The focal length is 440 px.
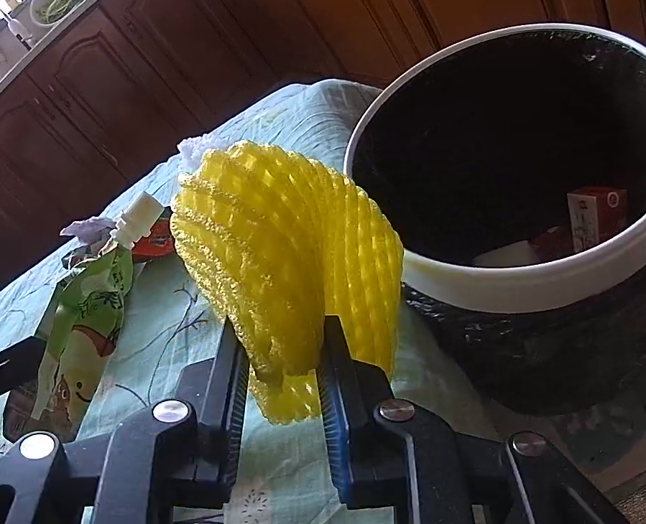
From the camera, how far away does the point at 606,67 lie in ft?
0.706

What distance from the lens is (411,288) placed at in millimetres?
208

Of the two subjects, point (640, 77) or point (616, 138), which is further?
point (616, 138)

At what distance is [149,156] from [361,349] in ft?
5.165

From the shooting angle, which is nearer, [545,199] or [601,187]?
[601,187]

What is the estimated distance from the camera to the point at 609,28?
0.426 m

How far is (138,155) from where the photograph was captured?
1.477 meters

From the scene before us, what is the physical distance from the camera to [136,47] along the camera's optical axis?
50.90 inches

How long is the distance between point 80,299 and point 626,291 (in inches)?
9.48

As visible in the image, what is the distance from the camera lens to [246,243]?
4.23 inches

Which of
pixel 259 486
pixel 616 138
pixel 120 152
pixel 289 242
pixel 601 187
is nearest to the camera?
pixel 289 242

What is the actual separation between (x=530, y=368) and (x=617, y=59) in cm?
18.6

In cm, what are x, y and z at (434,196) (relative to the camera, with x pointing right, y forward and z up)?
(7.8, 30.0, 4.4)

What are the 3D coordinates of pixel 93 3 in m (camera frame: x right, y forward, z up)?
(-0.757, 1.147, 0.858)

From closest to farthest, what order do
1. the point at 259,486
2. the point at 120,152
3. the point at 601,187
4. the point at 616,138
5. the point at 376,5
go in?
the point at 259,486
the point at 616,138
the point at 601,187
the point at 376,5
the point at 120,152

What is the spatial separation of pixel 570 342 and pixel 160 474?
0.183 meters

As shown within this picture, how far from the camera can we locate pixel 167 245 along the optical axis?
342 mm

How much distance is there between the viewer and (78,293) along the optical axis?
179 mm

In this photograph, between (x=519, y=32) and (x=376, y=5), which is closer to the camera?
(x=519, y=32)

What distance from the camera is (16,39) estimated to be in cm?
138.5

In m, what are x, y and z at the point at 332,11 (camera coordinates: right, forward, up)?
(0.034, 0.937, 0.593)

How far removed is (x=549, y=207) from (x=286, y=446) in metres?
0.266

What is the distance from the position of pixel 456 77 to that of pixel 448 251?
122 millimetres
